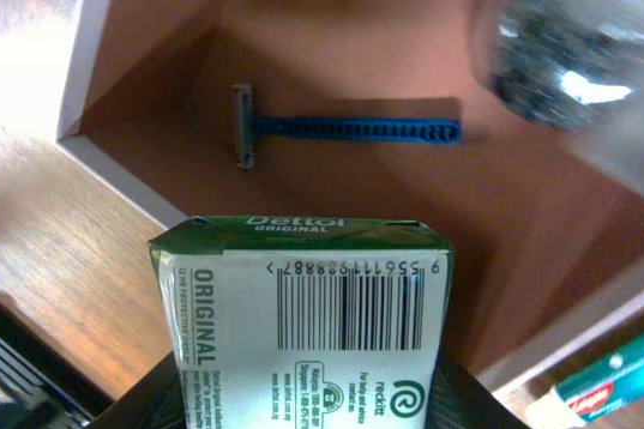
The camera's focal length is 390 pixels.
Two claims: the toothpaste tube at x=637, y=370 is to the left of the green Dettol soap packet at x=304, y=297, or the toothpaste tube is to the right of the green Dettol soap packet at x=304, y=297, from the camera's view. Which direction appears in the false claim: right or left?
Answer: left
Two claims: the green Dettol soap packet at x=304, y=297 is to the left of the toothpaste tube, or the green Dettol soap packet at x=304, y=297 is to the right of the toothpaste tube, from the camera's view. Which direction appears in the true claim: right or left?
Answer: left
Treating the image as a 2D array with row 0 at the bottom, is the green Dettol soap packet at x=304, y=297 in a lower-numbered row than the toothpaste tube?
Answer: no
